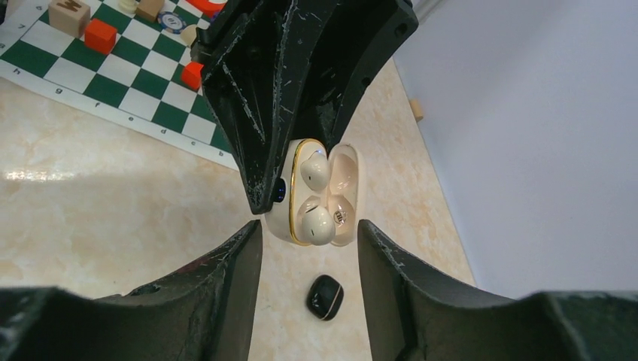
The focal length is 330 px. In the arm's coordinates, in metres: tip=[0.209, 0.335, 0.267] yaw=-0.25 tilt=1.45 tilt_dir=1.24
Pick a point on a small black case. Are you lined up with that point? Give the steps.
Small black case: pixel (324, 301)
Where the gripper would land if it went straight down: (308, 228)
Offset right in the picture ≈ 0.170 m
Offset up in the picture ≈ 0.026 m (measured in the arm's xy plane; from this camera angle, the point appears below the landing spot)
Picture right, in the arm's axes = (cos(yaw), sin(yaw)) = (cos(-0.25), sin(-0.25)) = (0.969, -0.247)
Picture up, in the arm's axes = (-sin(yaw), cos(yaw)) = (0.247, 0.969)
Move = offset right × picture right + offset up × picture up = 0.170 × (0.969, -0.247) + 0.026 × (0.247, 0.969) = (0.171, -0.017) m
Target = tip + move = (0.209, 0.335) + (0.171, -0.017) = (0.380, 0.318) m
Length of the move = √(0.171² + (-0.017)²) = 0.172 m
Lined up (within 0.02 m)? 0.172 ≥ 0.02, so no
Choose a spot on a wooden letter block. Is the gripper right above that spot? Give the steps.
Wooden letter block: pixel (71, 18)
Where the gripper would land if it went straight down: (308, 228)
Offset right in the picture ≈ -0.185 m
Offset up in the picture ≈ 0.292 m
Picture right, in the arm's axes = (cos(yaw), sin(yaw)) = (cos(-0.25), sin(-0.25)) = (0.969, -0.247)
Picture up, in the arm's axes = (-sin(yaw), cos(yaw)) = (0.247, 0.969)
Move = offset right × picture right + offset up × picture up = -0.185 × (0.969, -0.247) + 0.292 × (0.247, 0.969) = (-0.107, 0.329) m
Target = tip + move = (0.209, 0.335) + (-0.107, 0.329) = (0.102, 0.664) m
Length of the move = √((-0.107)² + 0.329²) = 0.346 m
Lined up (within 0.02 m)? 0.346 ≥ 0.02, so no
